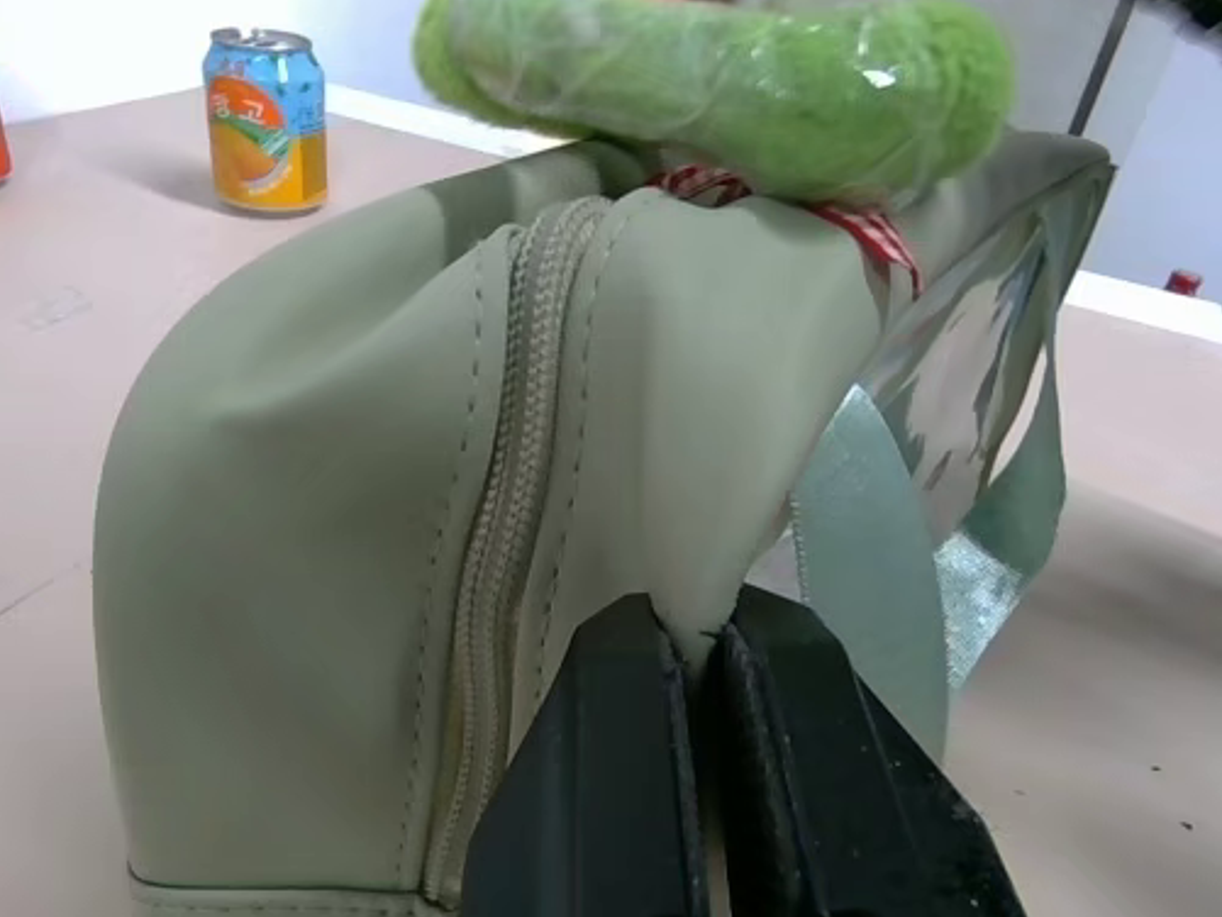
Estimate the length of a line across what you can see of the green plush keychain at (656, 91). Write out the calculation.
True size ≈ 6.9 cm
Opposite edges: (426, 82), (1008, 105)
Apparent size = √((1008 − 426)² + (105 − 82)²) = 582 px
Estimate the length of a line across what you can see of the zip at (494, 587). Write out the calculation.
True size ≈ 8.6 cm
Opposite edges: (437, 903), (565, 205)
Apparent size = √((565 − 437)² + (903 − 205)²) = 710 px
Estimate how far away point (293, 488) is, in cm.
10.6
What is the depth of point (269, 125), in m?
0.500
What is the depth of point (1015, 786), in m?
0.259
